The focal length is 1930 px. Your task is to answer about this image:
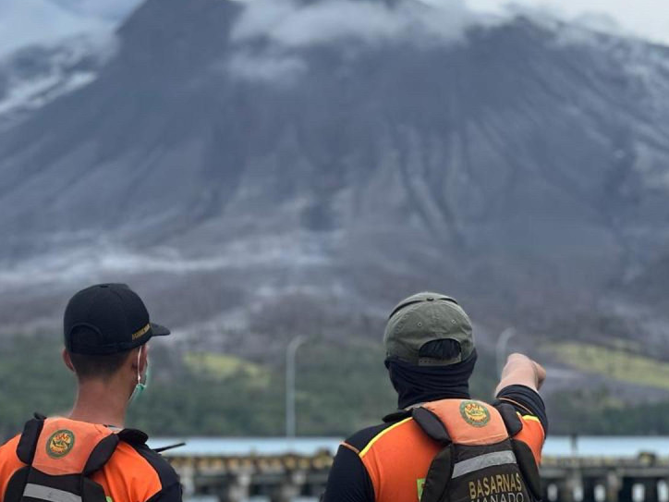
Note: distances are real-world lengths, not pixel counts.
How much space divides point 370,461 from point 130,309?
1.15m

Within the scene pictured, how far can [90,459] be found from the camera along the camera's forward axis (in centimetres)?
733

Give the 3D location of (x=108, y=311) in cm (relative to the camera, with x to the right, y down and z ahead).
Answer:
(-90, 24, 765)

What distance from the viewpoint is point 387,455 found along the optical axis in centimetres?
742

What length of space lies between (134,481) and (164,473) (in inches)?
4.7

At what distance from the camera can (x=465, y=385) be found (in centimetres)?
792

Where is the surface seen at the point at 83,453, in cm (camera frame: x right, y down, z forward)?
(-97, 78, 742)

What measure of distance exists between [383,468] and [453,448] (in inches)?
11.0

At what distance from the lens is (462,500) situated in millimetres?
7396

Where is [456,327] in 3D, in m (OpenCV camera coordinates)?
(0.49, 0.31, 7.74)

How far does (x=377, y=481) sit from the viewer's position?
24.2 ft

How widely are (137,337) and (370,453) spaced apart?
1055 millimetres

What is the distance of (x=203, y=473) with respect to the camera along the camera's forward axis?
257 ft

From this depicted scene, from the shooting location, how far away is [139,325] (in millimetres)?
7681

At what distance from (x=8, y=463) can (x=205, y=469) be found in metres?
72.0

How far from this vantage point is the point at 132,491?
7346 millimetres

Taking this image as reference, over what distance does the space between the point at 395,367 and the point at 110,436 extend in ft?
3.97

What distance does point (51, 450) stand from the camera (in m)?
7.49
